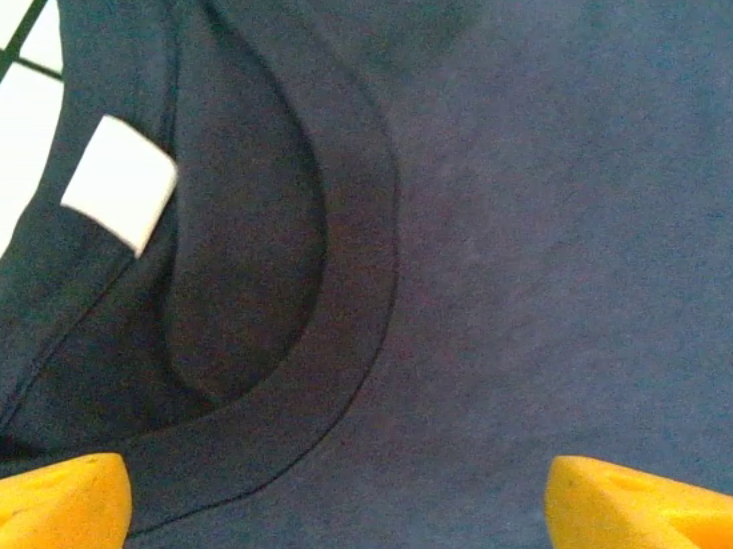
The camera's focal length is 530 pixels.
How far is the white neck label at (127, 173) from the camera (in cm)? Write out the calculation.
Real span: about 2.8 cm
Opposite edges: (101, 225), (145, 138)
Span in the image = sqrt((145 - 101)^2 + (225 - 138)^2) = 97 px
Depth = focal length * real span / span in the image = 530 * 2.8 / 97 = 15.3 cm
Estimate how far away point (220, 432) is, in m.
0.134
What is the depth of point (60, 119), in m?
0.144
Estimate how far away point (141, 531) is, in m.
0.126
